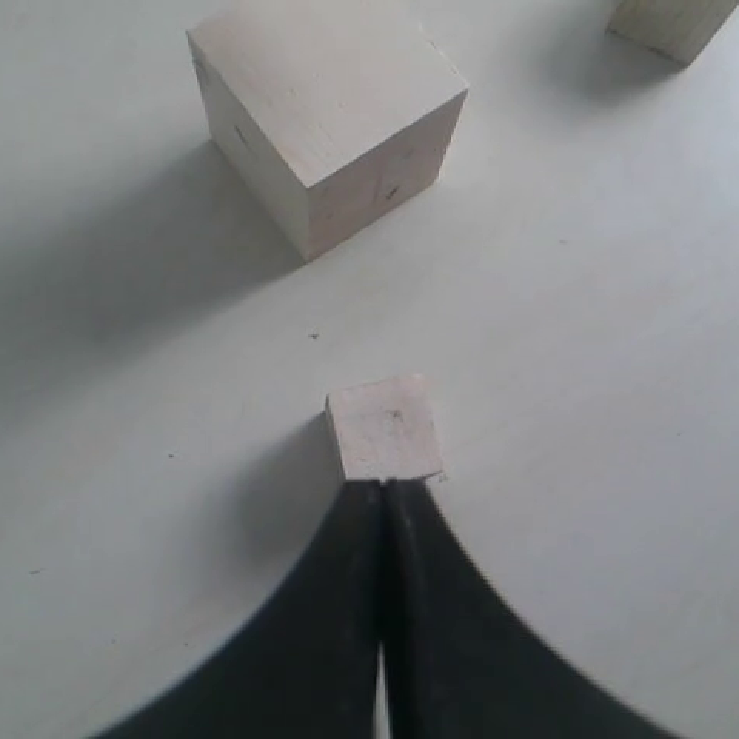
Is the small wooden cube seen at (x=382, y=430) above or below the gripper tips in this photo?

above

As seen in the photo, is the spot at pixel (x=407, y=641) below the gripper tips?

yes

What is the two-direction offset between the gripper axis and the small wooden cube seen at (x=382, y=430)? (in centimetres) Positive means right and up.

-0.1, -6.7

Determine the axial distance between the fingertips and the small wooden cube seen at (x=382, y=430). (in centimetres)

16.4

